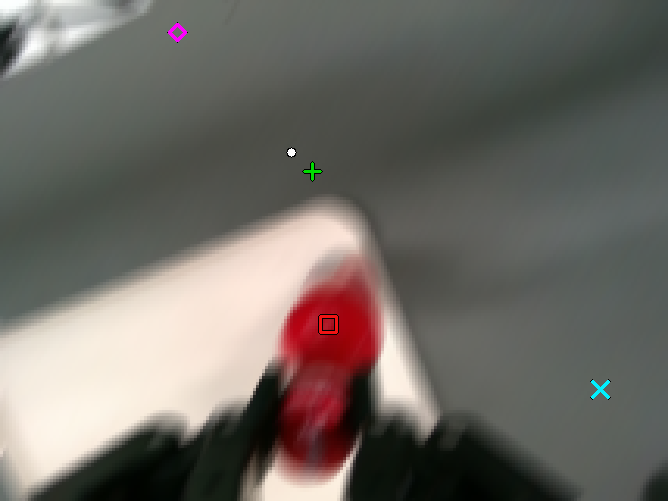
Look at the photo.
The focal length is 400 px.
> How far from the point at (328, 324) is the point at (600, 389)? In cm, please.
Approx. 25.8cm.
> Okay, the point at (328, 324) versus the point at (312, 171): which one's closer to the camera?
The point at (328, 324).
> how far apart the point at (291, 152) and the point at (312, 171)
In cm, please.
Approx. 2.1cm.
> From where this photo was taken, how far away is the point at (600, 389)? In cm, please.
Approx. 30.6cm.
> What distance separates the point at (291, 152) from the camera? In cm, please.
Approx. 30.0cm.
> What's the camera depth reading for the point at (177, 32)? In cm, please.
Approx. 29.5cm.
